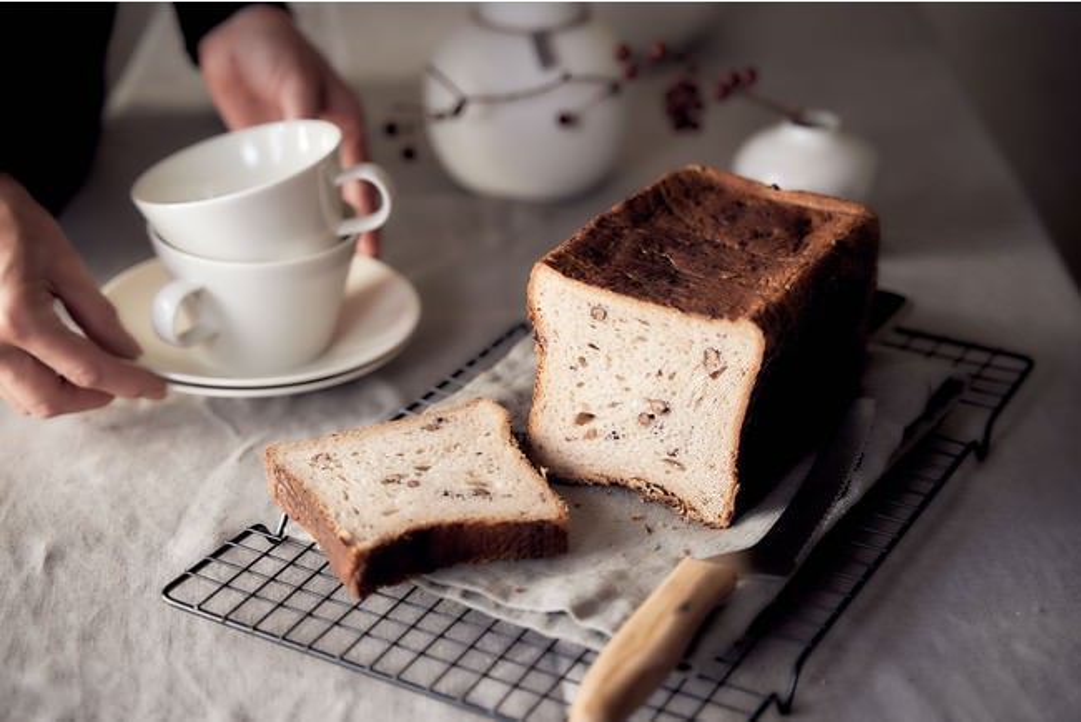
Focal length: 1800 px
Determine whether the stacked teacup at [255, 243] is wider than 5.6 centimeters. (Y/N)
Y.
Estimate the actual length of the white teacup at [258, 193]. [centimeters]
12.7 centimeters.
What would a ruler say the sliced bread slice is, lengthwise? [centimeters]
12.9 centimeters.
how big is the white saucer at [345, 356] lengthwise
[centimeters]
14.8 centimeters.
